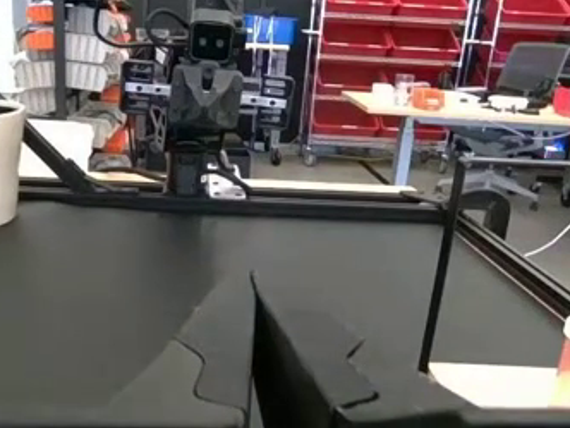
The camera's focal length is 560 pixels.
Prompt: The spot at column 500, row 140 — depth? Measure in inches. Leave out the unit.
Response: 133.8

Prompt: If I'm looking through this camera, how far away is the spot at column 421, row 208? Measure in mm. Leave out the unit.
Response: 807

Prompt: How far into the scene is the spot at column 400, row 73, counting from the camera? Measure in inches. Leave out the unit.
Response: 178.1

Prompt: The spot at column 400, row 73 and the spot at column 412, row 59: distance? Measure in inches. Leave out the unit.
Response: 5.2

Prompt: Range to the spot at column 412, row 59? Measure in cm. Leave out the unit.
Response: 447.5

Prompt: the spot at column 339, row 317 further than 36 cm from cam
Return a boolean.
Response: True

